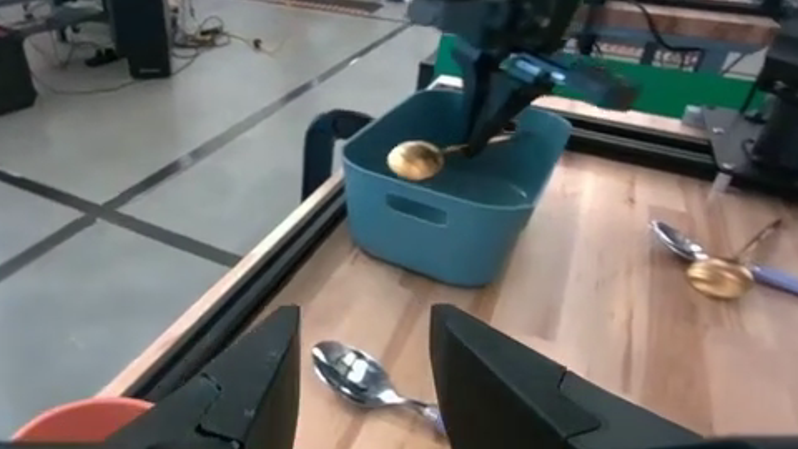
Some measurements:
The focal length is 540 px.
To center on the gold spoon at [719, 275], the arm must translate right.
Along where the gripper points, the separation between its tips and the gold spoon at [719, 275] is 29 cm.
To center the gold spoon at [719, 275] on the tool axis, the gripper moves 30 cm to the right and 12 cm down.
